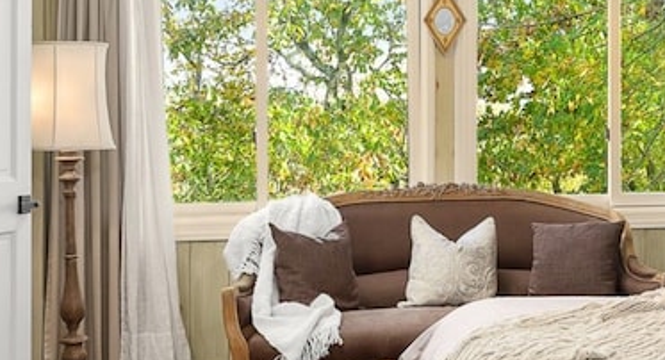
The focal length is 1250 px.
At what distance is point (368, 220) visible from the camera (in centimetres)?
579

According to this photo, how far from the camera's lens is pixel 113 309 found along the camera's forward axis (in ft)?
19.5

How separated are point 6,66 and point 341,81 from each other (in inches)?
78.3

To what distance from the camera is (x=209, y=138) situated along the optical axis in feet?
20.5

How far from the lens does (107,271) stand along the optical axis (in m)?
5.96

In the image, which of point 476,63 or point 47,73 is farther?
point 476,63

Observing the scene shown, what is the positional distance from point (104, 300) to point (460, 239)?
172 centimetres

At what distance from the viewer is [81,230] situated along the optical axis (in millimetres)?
5860

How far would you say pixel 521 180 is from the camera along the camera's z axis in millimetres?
6332

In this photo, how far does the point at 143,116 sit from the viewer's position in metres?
5.95

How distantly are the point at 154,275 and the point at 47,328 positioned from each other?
54cm

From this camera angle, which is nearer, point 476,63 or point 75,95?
point 75,95

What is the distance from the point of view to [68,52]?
5.26m

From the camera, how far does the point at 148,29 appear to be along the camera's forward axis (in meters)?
5.96

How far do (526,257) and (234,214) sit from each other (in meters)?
1.46

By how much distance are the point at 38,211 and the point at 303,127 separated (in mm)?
1341

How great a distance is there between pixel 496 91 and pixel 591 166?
63cm

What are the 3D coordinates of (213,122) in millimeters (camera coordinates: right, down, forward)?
(-591, -287, 6248)

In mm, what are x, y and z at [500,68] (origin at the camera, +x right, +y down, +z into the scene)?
(846, -563, 6289)

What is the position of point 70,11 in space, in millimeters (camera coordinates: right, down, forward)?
(-1217, -784, 5907)
